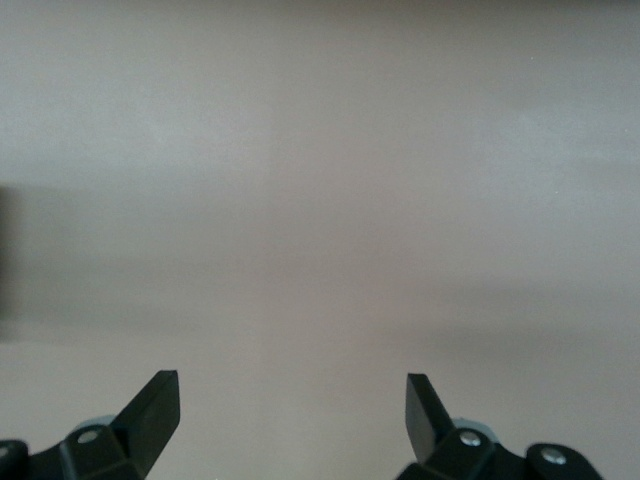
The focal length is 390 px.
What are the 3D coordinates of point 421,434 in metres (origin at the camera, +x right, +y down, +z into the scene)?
(0.033, 0.064, 0.127)

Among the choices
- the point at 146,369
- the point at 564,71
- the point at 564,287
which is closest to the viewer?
the point at 564,71

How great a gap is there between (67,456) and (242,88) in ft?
1.770

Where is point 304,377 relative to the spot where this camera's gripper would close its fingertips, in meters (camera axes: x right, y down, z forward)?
(-0.018, 0.155, 0.445)

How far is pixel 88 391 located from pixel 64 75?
49.3 centimetres

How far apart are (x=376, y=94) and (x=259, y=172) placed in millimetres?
203

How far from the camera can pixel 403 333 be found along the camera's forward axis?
59.5 centimetres

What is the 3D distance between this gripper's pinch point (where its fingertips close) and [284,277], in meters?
0.430

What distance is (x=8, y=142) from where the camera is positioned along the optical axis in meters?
0.580

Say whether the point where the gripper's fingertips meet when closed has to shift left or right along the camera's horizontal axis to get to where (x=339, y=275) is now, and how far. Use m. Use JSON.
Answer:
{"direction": "right", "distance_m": 0.036}

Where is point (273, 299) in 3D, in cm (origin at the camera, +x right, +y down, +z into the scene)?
(-7.5, 8.9, 59.5)

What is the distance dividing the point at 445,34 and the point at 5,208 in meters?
0.708

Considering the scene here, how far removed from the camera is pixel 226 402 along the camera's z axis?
0.619m

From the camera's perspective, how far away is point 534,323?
0.587m

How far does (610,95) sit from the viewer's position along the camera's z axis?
54.3 cm

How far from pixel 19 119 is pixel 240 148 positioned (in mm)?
337

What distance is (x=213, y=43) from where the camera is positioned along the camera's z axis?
553 millimetres

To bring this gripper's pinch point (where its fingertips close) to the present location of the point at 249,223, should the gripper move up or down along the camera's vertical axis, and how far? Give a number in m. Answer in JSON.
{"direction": "up", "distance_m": 0.087}

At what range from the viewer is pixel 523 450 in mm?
610

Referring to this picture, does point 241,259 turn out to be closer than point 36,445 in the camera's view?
Yes

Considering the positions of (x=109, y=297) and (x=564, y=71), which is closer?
(x=564, y=71)

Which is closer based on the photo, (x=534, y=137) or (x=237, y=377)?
(x=534, y=137)

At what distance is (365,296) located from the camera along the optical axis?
59.0 centimetres

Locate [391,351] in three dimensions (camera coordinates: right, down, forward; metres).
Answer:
(0.107, 0.170, 0.599)

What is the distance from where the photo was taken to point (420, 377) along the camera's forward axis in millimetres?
136

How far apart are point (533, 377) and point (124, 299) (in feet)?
2.133

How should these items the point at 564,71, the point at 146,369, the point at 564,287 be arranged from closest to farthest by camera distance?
the point at 564,71 < the point at 564,287 < the point at 146,369
